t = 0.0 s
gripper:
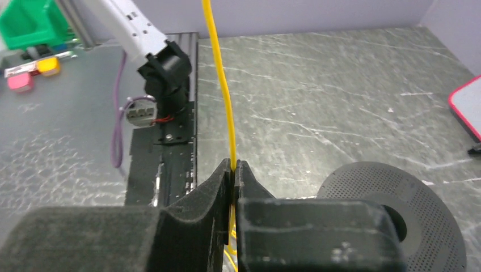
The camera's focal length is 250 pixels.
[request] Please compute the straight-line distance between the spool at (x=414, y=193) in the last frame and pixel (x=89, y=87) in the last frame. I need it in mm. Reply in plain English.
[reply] In the real scene, the spool at (x=414, y=193) in the last frame and pixel (x=89, y=87) in the last frame are separated by 699 mm, point to point.
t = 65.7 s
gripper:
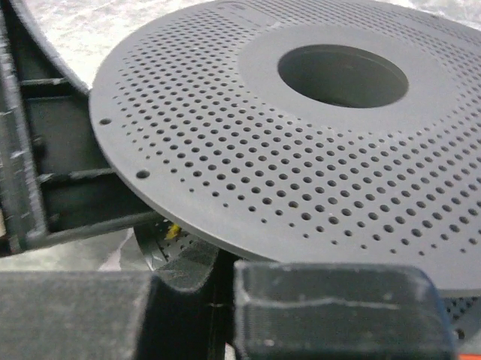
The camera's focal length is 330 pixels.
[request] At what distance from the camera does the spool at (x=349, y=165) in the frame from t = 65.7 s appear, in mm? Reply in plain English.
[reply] The range from the camera to the spool at (x=349, y=165) in the frame from t = 65.7 s is 98 mm.
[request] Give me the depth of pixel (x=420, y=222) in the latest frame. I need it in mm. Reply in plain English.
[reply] From the look of it, pixel (x=420, y=222) in the latest frame is 85 mm from the camera.
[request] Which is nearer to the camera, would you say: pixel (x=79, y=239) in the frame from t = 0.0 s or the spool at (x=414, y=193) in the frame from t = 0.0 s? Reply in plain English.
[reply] Of pixel (x=79, y=239) in the frame from t = 0.0 s and the spool at (x=414, y=193) in the frame from t = 0.0 s, nearest the camera position is pixel (x=79, y=239) in the frame from t = 0.0 s.
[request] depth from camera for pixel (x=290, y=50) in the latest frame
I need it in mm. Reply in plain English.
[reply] Pixel (x=290, y=50) in the latest frame lies at roughly 148 mm from the camera.
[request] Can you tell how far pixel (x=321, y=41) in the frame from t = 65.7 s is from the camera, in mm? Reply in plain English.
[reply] The range from the camera to pixel (x=321, y=41) in the frame from t = 65.7 s is 154 mm.
